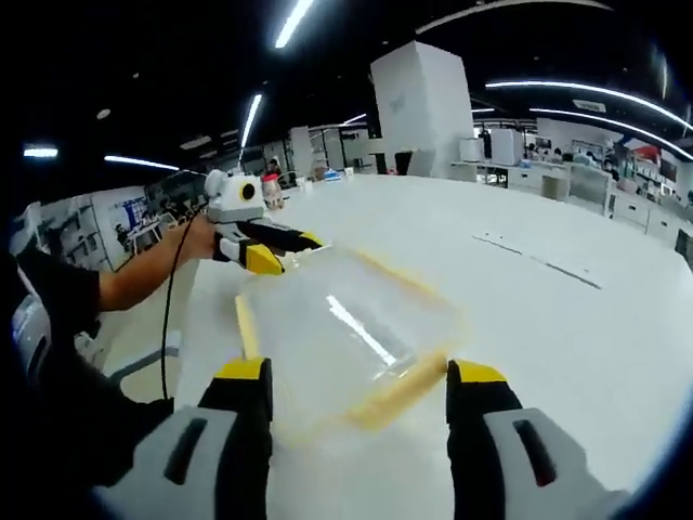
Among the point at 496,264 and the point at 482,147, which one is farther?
the point at 482,147

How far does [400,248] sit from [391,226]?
0.134 m

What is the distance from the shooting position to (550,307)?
0.707 feet

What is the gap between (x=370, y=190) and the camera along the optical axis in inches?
42.66

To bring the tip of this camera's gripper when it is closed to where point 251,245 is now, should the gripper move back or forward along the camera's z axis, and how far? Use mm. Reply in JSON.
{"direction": "forward", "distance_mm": 100}

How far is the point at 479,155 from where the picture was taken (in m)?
2.215

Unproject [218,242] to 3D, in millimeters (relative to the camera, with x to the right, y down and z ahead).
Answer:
(-183, -30, 258)

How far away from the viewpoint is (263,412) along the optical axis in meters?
0.070

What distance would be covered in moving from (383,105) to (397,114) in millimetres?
369

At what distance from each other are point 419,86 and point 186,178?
19.891ft

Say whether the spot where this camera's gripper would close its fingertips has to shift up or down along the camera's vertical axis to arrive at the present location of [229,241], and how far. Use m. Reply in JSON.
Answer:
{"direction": "up", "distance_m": 0.084}

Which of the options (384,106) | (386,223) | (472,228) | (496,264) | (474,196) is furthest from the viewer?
(384,106)

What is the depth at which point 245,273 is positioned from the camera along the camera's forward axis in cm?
43.6

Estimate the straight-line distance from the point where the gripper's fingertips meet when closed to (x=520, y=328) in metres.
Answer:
0.187

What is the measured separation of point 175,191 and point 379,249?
22.480ft

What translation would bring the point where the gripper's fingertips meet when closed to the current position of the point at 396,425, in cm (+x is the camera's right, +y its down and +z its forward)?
(1.9, 7.0, 1.8)

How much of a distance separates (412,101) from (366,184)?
2.217 meters

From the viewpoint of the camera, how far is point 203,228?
0.874 feet

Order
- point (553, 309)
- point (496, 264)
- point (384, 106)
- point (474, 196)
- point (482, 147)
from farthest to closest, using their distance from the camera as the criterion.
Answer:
point (384, 106)
point (482, 147)
point (474, 196)
point (496, 264)
point (553, 309)

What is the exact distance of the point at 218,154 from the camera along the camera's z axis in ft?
16.634

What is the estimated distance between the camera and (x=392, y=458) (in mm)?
120

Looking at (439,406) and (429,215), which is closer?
(439,406)

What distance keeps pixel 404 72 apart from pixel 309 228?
3126mm

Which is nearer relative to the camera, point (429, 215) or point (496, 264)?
point (496, 264)

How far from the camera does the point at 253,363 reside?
93mm

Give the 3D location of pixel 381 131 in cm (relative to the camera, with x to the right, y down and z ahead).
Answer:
(37.0, -214.5, 321.8)

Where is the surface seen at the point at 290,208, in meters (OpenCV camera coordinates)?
(-0.304, -0.255, 0.975)
